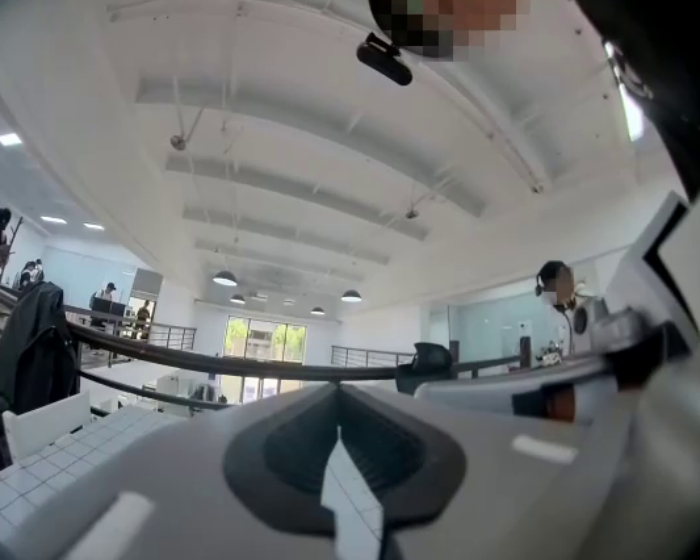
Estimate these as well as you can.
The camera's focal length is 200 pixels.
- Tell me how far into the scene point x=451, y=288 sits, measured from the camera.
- about 395.7 centimetres
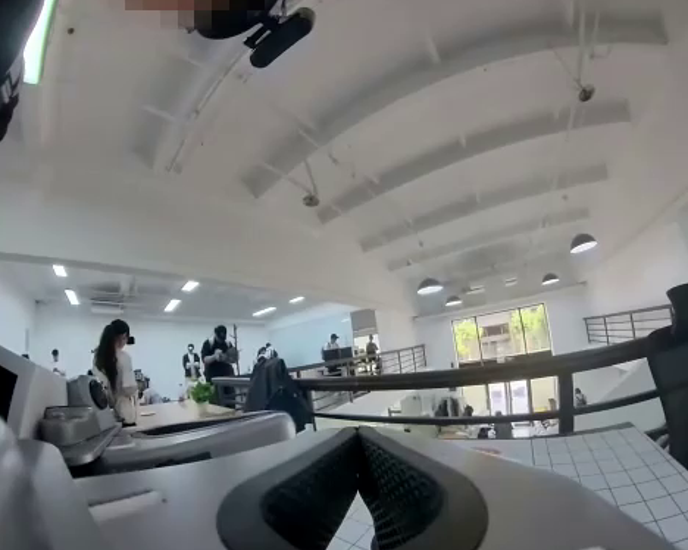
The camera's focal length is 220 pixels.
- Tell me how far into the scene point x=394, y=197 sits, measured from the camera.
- about 399.2 centimetres
